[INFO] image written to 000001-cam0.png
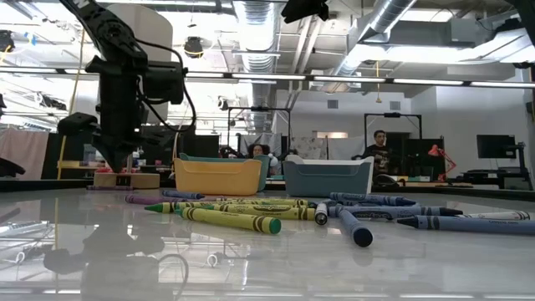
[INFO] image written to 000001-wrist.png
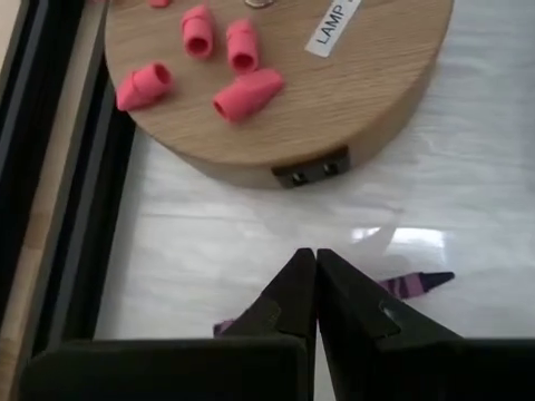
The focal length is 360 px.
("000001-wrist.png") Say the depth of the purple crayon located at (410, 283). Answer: 0.131 meters.
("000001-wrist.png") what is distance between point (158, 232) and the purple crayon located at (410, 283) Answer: 0.104 meters.
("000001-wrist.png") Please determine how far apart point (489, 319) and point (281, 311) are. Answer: 0.097 meters.
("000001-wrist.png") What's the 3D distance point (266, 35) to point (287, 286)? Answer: 0.093 meters.
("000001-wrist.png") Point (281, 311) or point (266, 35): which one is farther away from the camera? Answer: Point (266, 35).
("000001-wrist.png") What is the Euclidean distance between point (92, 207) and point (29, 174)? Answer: 0.042 meters.
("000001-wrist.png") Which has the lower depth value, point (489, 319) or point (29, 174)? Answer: Point (489, 319).
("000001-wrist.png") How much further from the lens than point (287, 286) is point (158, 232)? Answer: 0.078 meters.
